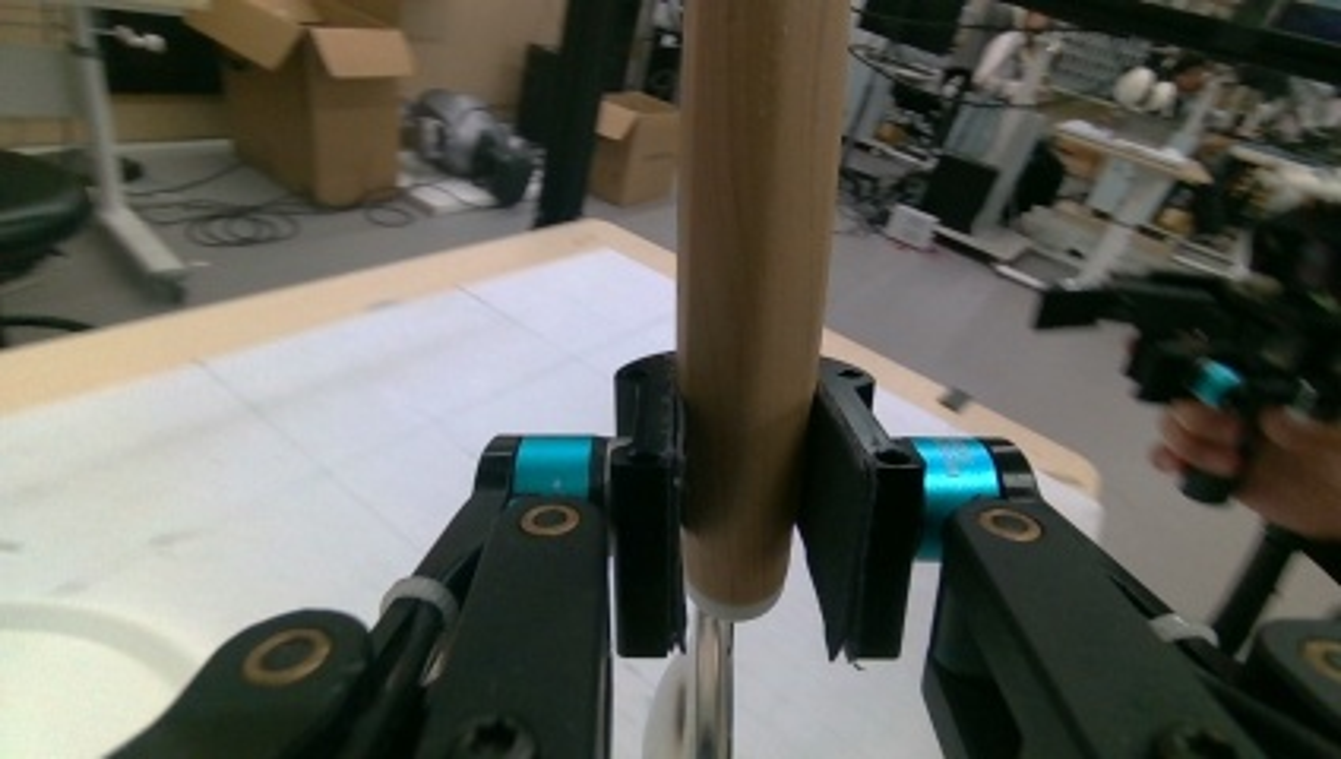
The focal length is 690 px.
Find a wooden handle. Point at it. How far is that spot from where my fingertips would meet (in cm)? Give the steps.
Where the fingertips would meet: at (729, 424), depth: about 11.4 cm
Wooden handle: at (760, 102), depth: about 7.9 cm
Forward = object depth - fingertip depth = 7.9 - 11.4 = -3.5 cm
Right of the fingertips: about 0.1 cm
Down from the fingertips: about -3.9 cm
Straight-line distance = sqrt(forward^2 + right^2 + down^2) = sqrt((-3.5)^2 + 0.1^2 + (-3.9)^2) = 5.2 cm
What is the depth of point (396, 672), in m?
0.058
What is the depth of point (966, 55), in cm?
350.4
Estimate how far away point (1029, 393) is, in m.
2.137
